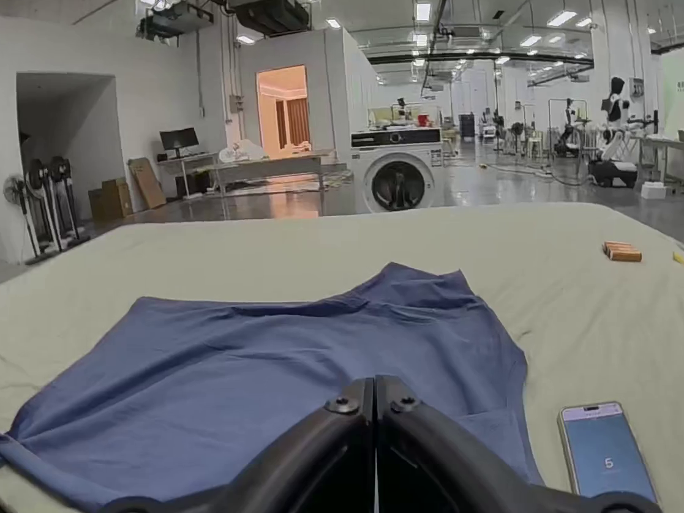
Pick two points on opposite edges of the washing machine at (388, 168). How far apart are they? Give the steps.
True size ≈ 59.4 cm
Opposite edges: (352, 170), (441, 167)
Apparent size = √((441 − 352)² + (170 − 167)²) = 89 px
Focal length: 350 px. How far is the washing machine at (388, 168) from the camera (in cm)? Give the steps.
Depth = focal length × true size ÷ apparent size = 350 × 59.4 ÷ 89 = 233.6 cm
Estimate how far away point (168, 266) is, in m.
0.818
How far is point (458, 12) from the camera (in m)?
8.303
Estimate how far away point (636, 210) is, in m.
3.104
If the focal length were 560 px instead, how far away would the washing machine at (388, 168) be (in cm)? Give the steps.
Depth = focal length × true size ÷ apparent size = 560 × 59.4 ÷ 89 = 373.8 cm
